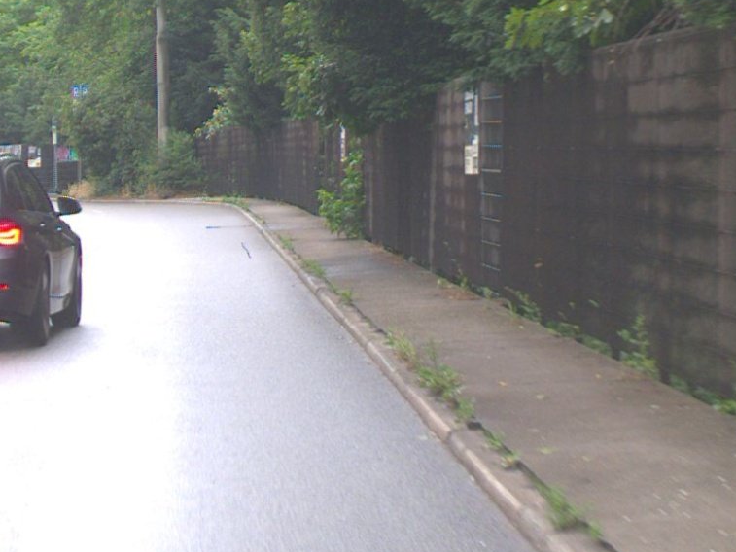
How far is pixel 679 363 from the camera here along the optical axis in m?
18.8

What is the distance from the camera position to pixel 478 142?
32144 millimetres

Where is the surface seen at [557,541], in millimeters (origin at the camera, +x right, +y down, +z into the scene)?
(697, 972, 12377)

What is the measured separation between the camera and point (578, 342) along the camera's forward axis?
72.9ft

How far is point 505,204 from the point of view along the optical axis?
29.3 m

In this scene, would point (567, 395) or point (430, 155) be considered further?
point (430, 155)

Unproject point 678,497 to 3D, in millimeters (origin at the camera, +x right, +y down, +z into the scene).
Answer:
(1188, 844, 12930)

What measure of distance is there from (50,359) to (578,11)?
14.2 feet

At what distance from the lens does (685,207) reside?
18.8 meters

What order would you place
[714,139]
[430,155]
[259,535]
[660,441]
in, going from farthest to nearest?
1. [430,155]
2. [714,139]
3. [660,441]
4. [259,535]

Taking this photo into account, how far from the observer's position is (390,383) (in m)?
20.6

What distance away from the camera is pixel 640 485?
13.5 m

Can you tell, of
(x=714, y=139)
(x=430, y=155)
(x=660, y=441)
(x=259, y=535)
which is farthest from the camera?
(x=430, y=155)

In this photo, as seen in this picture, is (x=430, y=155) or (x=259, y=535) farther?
(x=430, y=155)

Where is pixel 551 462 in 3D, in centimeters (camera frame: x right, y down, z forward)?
(79, 79, 1441)

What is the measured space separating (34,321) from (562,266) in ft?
12.9

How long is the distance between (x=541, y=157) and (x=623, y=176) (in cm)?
495

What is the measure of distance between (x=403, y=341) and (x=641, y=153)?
3.66 m

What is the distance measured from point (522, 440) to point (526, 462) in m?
0.51

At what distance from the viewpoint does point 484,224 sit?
31118 millimetres

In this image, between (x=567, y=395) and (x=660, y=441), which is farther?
(x=567, y=395)

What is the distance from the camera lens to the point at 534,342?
73.6 feet

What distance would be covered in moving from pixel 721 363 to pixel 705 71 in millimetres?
1635
